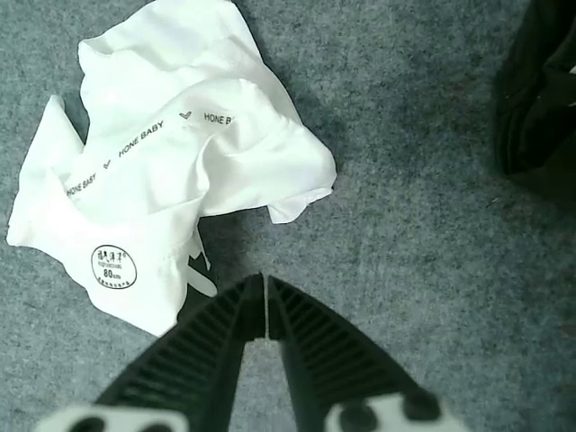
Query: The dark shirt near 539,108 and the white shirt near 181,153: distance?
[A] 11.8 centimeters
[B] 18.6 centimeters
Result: B
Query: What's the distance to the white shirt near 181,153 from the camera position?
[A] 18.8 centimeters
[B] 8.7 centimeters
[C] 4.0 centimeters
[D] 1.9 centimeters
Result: A
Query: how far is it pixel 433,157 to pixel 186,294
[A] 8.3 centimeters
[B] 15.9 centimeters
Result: B
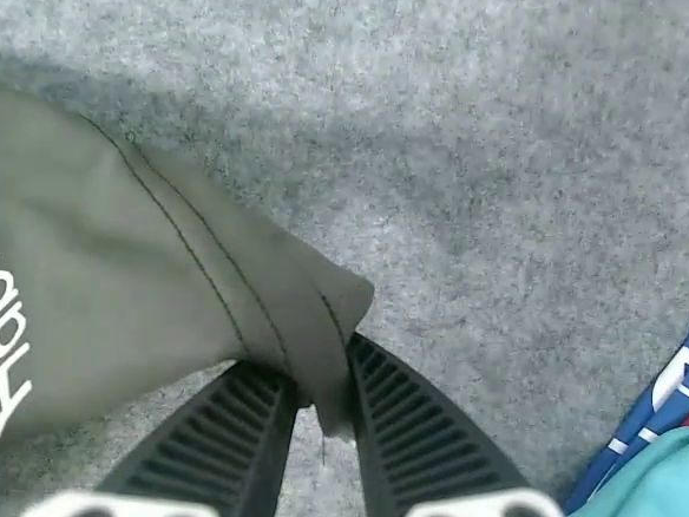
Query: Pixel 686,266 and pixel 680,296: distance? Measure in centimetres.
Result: 1.3 centimeters
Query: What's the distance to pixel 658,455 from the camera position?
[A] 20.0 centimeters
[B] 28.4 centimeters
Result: A
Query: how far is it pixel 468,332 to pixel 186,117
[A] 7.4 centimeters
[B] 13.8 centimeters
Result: B
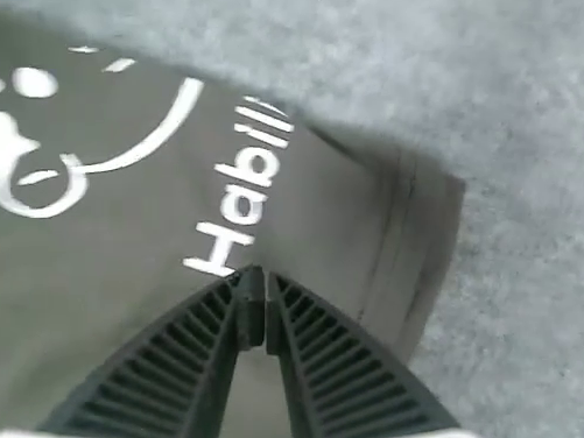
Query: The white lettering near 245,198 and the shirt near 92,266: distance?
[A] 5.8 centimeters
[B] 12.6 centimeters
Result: A
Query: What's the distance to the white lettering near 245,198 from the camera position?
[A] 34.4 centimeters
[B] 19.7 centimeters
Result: B
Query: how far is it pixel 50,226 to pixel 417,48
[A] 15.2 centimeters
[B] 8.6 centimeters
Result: A
